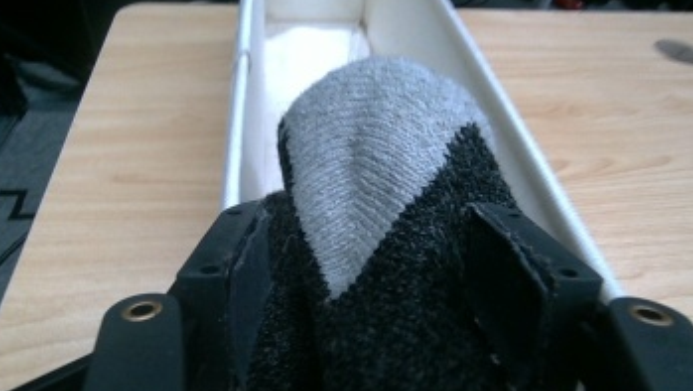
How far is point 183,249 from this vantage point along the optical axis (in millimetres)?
231

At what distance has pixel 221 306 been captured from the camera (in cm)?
7.1

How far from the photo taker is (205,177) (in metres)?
0.265

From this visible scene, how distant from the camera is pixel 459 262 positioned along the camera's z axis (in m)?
0.101

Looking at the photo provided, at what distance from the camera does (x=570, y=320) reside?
0.074 m

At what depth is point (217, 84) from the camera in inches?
12.83
